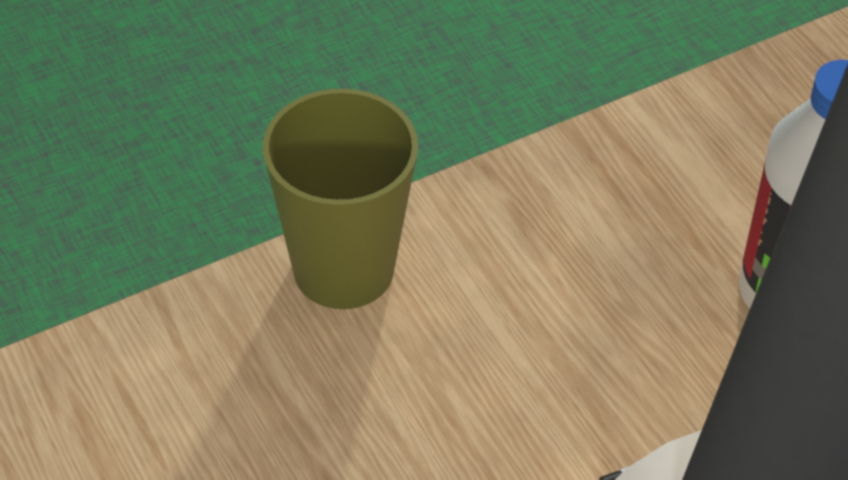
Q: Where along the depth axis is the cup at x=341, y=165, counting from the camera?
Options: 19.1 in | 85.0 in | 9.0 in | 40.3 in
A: 40.3 in
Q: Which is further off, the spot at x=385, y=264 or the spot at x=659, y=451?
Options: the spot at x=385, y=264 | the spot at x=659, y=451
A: the spot at x=385, y=264
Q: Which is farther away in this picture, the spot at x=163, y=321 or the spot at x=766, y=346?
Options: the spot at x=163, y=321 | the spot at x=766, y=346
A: the spot at x=163, y=321
